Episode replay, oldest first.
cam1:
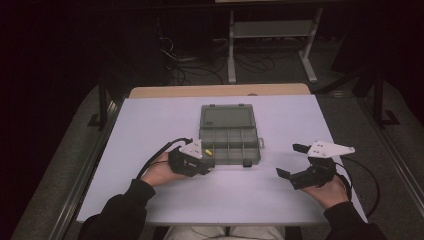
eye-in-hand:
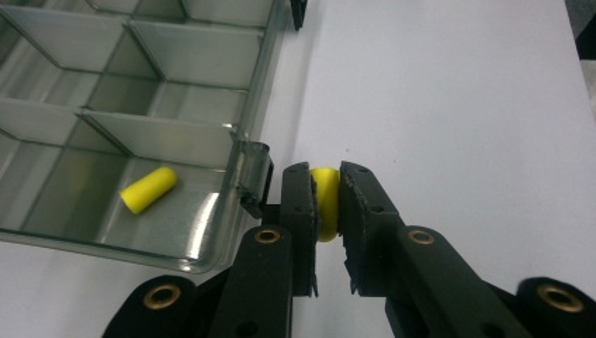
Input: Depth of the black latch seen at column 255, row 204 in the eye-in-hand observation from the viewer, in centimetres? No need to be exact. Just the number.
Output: 12
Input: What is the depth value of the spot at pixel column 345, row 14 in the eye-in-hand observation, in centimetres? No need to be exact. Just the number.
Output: 20
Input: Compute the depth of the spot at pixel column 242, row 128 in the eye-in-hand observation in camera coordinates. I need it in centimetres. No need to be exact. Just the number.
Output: 12
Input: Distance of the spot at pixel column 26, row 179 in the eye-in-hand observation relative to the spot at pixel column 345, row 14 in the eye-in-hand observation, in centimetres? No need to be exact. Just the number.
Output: 20
